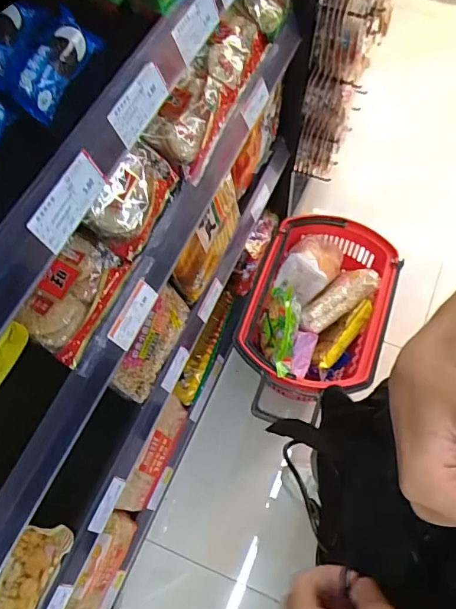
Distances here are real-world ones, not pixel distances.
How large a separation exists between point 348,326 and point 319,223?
0.28 meters

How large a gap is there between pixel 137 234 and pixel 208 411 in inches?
31.45

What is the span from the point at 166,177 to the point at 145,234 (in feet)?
0.34

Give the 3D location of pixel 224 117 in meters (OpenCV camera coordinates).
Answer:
(-0.004, -0.298, 0.782)

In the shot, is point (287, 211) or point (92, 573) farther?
point (287, 211)

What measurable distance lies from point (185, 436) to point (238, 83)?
0.84 meters

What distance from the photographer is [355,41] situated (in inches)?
38.59

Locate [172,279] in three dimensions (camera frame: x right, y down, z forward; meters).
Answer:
(-0.102, -0.045, 0.887)

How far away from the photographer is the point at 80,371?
24.14 inches

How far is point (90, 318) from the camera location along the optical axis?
62.7 cm

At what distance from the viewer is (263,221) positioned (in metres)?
1.37

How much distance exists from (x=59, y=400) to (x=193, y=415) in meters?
0.68

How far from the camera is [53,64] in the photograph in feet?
1.49

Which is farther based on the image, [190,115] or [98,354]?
[190,115]

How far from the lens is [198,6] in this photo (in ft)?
1.76

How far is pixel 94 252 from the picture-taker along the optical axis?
0.65m

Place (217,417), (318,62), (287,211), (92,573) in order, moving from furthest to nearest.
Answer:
(287,211) > (217,417) > (318,62) > (92,573)

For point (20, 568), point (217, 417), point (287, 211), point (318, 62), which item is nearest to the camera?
point (20, 568)

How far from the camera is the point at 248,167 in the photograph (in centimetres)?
103.1

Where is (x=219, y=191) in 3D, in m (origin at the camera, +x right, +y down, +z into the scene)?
(-0.015, -0.210, 0.904)

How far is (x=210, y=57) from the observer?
2.532 ft

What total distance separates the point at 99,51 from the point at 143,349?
49.6 centimetres

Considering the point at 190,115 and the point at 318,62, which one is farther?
the point at 318,62
